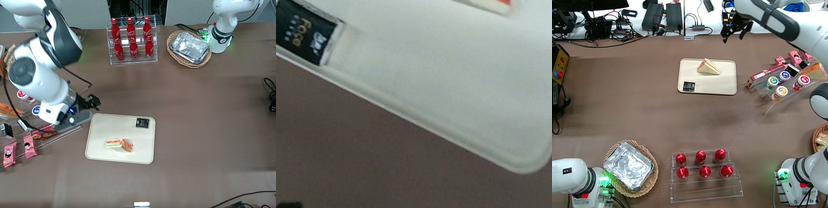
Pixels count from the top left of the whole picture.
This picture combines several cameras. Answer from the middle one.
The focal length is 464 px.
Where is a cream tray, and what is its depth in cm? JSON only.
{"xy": [480, 83], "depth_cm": 51.1}
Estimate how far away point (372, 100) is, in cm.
53.0
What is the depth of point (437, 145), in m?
0.526
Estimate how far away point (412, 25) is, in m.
0.514
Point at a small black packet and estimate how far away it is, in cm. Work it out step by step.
Pixel: (302, 29)
Edges: (289, 50), (310, 11)
Span in the image = sqrt((310 - 289)**2 + (50 - 11)**2) = 44 px
Physical span ~ 4.9 cm
Depth = focal length * physical span / span in the image = 464 * 4.9 / 44 = 51.7 cm
